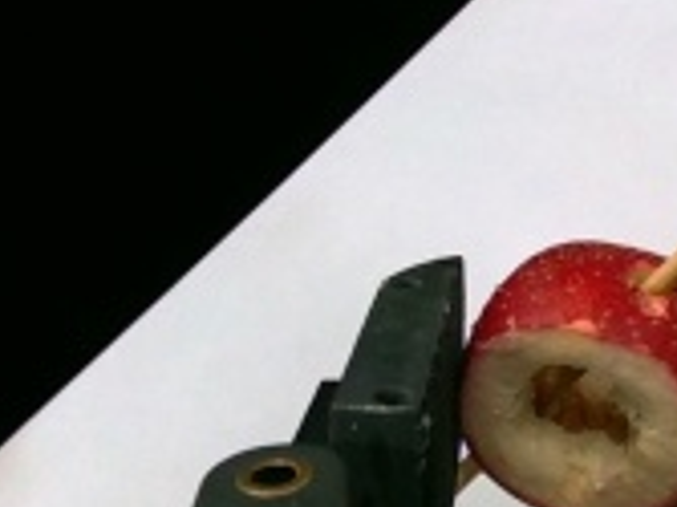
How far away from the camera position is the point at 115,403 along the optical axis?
44.5 centimetres

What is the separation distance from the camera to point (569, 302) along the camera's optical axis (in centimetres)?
8.5

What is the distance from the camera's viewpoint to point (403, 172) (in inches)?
16.83

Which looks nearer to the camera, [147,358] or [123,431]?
[123,431]

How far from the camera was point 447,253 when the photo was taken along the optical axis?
0.359 m

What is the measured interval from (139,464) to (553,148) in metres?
0.219

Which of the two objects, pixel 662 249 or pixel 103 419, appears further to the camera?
pixel 103 419

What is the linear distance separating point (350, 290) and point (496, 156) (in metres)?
0.086

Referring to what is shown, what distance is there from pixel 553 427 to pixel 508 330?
11 mm

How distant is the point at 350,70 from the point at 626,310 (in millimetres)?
966

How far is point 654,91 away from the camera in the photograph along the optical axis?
34.3 centimetres

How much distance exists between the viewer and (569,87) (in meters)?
0.386

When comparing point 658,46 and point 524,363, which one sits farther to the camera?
point 658,46

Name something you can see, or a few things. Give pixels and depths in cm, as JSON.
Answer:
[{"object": "cored red fruit", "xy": [602, 383], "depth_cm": 8.4}]

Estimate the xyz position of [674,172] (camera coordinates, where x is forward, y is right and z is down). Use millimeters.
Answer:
(303, 121, -30)

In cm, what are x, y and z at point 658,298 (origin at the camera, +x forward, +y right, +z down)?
(8.4, 3.2, 0.4)

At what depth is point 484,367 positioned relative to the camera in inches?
3.50

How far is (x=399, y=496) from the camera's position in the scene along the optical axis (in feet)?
0.240
